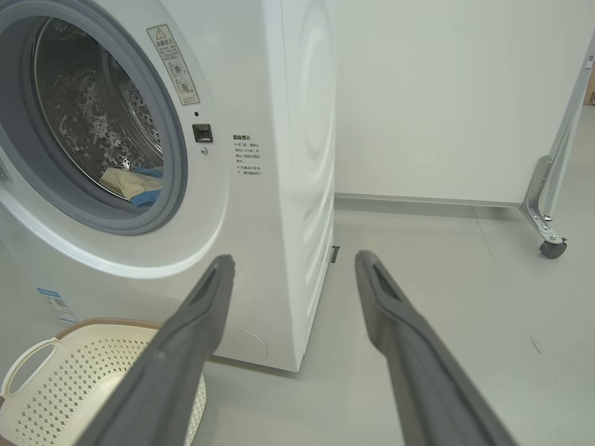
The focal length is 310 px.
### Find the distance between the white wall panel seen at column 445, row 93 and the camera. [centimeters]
The camera sees the white wall panel seen at column 445, row 93 at a depth of 79.2 centimeters.

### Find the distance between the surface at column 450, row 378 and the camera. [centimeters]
The camera sees the surface at column 450, row 378 at a depth of 6.2 centimeters.

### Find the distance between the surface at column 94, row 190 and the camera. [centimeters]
The camera sees the surface at column 94, row 190 at a depth of 53.6 centimeters.

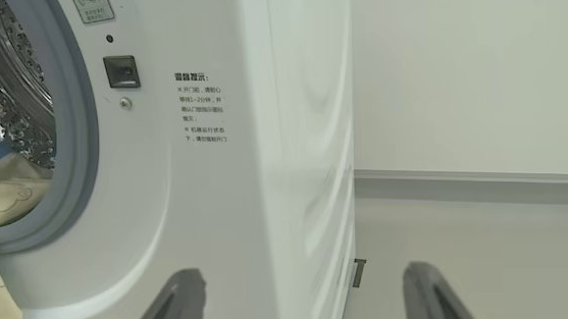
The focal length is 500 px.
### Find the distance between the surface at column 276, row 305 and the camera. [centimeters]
The camera sees the surface at column 276, row 305 at a depth of 39.2 centimeters.

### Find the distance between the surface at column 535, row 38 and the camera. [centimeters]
The camera sees the surface at column 535, row 38 at a depth of 82.9 centimeters.

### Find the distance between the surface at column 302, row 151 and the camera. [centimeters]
The camera sees the surface at column 302, row 151 at a depth of 44.7 centimeters.

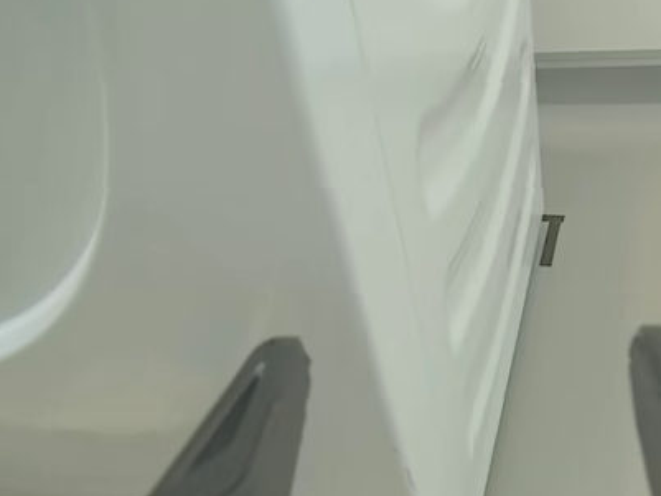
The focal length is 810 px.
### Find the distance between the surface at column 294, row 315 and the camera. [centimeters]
The camera sees the surface at column 294, row 315 at a depth of 33.2 centimeters.

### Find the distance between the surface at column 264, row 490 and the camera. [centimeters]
The camera sees the surface at column 264, row 490 at a depth of 8.8 centimeters.

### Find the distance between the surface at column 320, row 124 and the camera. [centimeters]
The camera sees the surface at column 320, row 124 at a depth of 27.7 centimeters.

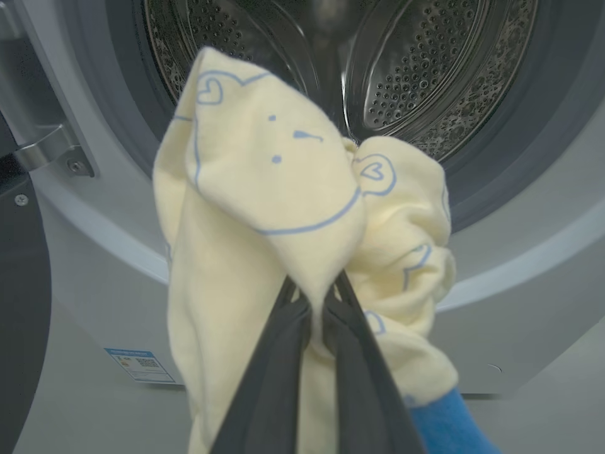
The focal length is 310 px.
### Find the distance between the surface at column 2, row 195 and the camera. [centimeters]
The camera sees the surface at column 2, row 195 at a depth of 18.3 centimeters.

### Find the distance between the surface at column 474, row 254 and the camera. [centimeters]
The camera sees the surface at column 474, row 254 at a depth of 28.0 centimeters.

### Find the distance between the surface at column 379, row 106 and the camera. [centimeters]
The camera sees the surface at column 379, row 106 at a depth of 52.6 centimeters.

